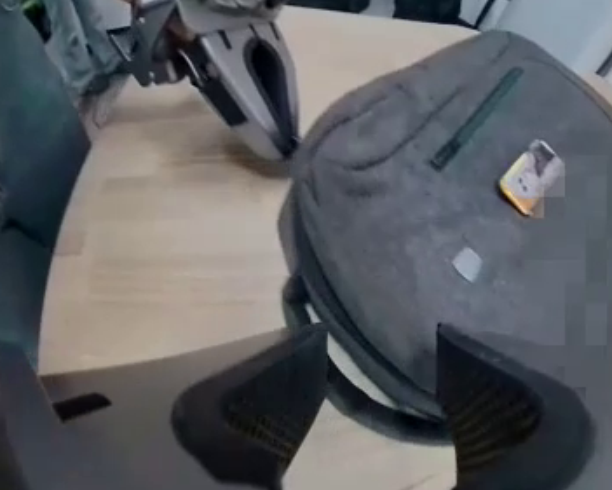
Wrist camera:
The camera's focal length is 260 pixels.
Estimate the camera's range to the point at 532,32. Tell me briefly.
In this image, the depth of the point at 532,32 is roughly 84.2 cm.
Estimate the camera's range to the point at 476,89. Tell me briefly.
In this image, the depth of the point at 476,89 is roughly 20.0 cm.
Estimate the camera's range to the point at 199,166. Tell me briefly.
In this image, the depth of the point at 199,166 is roughly 23.7 cm.
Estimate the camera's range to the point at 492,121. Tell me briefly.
In this image, the depth of the point at 492,121 is roughly 18.7 cm.
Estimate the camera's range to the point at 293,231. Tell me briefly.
In this image, the depth of the point at 293,231 is roughly 20.6 cm.
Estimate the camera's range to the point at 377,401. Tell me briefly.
In this image, the depth of the point at 377,401 is roughly 15.9 cm.
